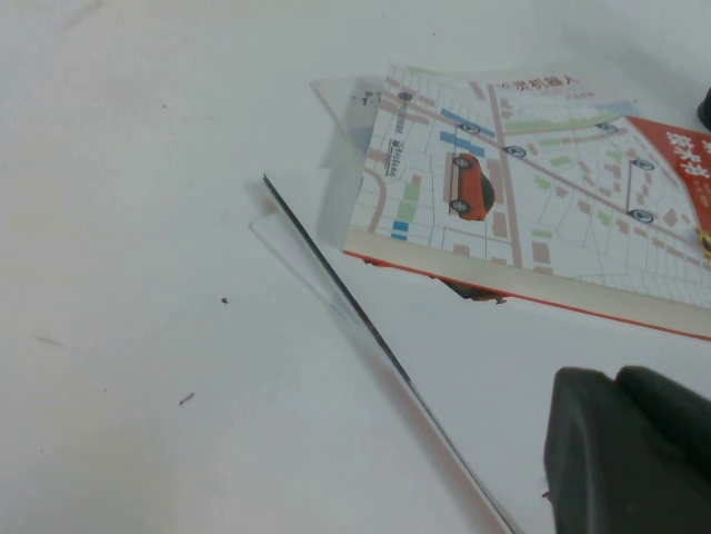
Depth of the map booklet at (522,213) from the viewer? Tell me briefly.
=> Its depth is about 36.6 cm.
